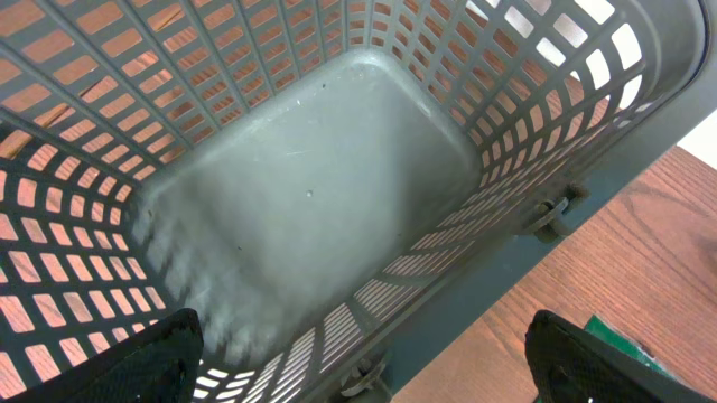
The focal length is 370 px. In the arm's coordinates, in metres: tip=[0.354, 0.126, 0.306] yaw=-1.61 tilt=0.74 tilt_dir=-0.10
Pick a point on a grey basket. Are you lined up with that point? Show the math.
Grey basket: pixel (415, 116)
Going straight down, the gripper lands at: (342, 314)
Offset right in the image ≈ 0.078 m
Offset up in the image ≈ 0.222 m
Image right, in the arm's axes = (cos(yaw), sin(yaw)) = (cos(-1.61), sin(-1.61)) = (-0.039, -0.999)
Image up, in the arm's axes = (-sin(yaw), cos(yaw)) = (0.999, -0.039)
Move = offset right × image right + offset up × image up = 0.078 × (-0.039, -0.999) + 0.222 × (0.999, -0.039) = (0.219, -0.087) m
New position = tip + move = (0.354, 0.126) + (0.219, -0.087) = (0.573, 0.039) m
Distance to move = √(0.219² + (-0.087)²) = 0.236 m
Lined up (within 0.02 m)? 0.236 ≥ 0.02, so no
